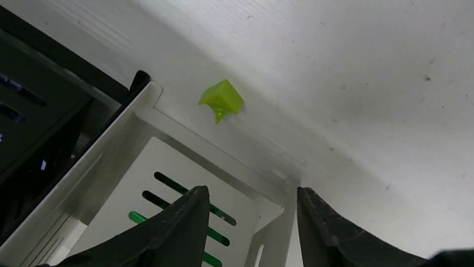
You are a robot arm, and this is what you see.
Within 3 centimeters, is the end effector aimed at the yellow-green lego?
Yes.
